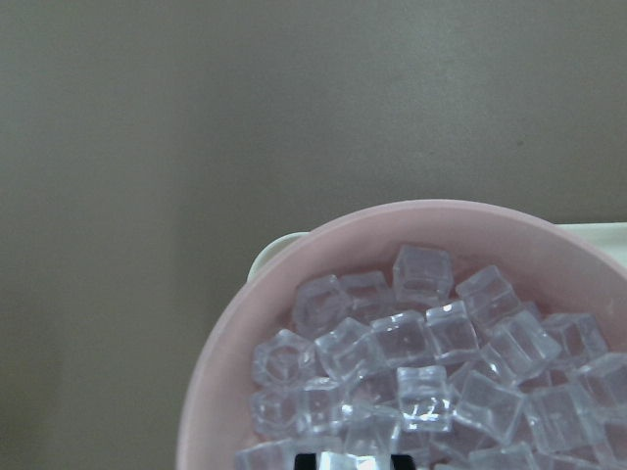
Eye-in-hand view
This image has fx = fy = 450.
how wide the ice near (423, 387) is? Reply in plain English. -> About 0.9 in, judging by the image.
